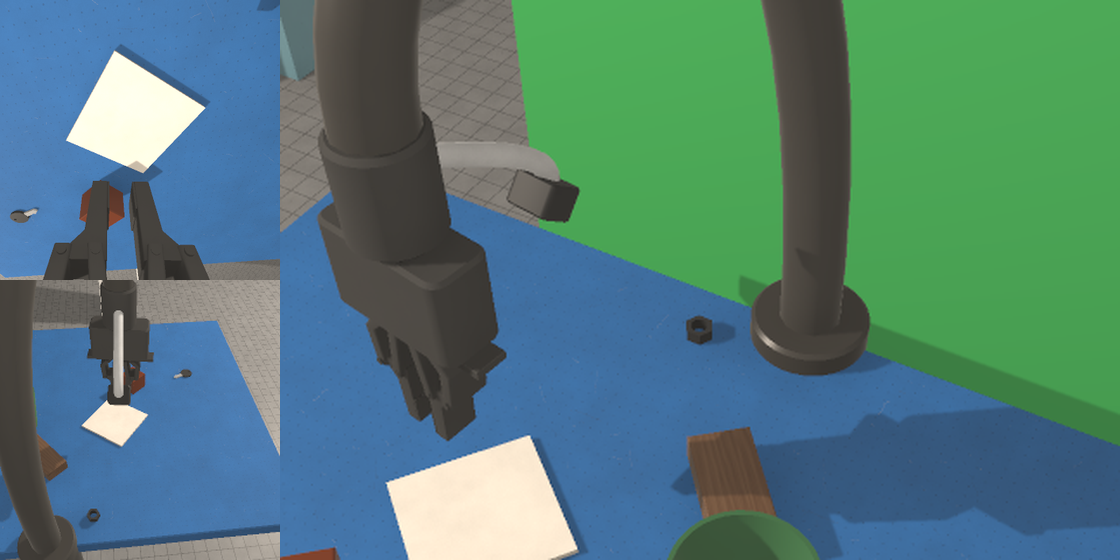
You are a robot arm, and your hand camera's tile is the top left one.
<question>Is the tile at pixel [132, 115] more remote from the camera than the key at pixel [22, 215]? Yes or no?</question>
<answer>no</answer>
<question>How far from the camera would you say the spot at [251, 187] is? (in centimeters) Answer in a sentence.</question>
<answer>It's roughly 29.3 centimetres from the lens.</answer>
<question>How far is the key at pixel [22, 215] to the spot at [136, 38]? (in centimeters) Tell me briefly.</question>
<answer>Approximately 27.8 centimetres.</answer>
